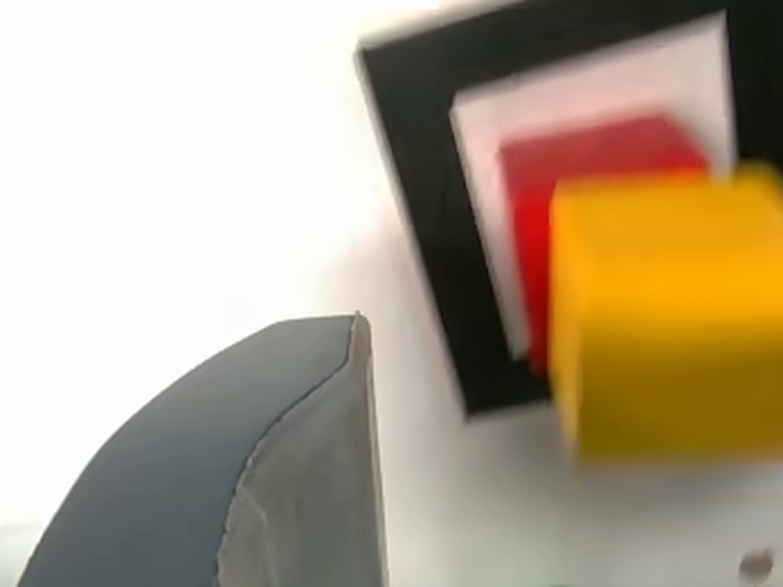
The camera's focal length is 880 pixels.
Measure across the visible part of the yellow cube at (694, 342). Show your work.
Actual size ≈ 5.4 cm
Edges: (694, 178), (694, 459)
Apparent size = 459 − 178 = 281 px
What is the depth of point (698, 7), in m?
0.191
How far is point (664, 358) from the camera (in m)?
0.151
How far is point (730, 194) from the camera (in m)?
0.165
